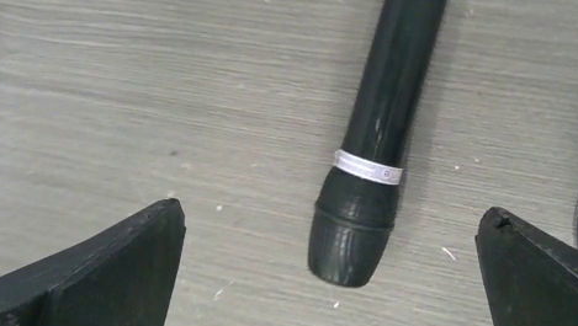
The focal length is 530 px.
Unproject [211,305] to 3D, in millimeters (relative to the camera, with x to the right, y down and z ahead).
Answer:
(-50, 93, 355)

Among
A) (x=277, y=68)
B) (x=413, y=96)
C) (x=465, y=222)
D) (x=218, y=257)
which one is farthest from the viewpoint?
(x=218, y=257)

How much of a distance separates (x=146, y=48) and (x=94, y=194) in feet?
0.34

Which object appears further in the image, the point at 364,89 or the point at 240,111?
the point at 240,111

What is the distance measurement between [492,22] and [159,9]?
7.85 inches

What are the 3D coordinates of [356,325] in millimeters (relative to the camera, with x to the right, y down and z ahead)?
(42, 100, 327)

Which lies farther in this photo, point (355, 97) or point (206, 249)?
point (206, 249)

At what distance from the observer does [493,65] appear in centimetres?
28.2

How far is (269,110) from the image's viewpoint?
0.33m

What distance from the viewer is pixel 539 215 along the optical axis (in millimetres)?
286

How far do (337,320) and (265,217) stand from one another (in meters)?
0.08

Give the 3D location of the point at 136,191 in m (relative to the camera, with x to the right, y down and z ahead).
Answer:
(-0.099, 0.018, 0.360)

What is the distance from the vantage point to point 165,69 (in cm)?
34.1

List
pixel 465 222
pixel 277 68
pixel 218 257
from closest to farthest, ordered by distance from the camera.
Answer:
pixel 465 222 → pixel 277 68 → pixel 218 257

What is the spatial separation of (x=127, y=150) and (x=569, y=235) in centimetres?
27.5

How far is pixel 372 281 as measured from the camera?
0.32 meters

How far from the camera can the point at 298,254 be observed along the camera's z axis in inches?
13.06

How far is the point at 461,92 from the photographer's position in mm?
289

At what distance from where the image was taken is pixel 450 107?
292mm

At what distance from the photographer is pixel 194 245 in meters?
0.35

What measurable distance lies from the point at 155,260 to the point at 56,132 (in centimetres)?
27.2

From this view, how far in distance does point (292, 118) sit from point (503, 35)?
129 mm
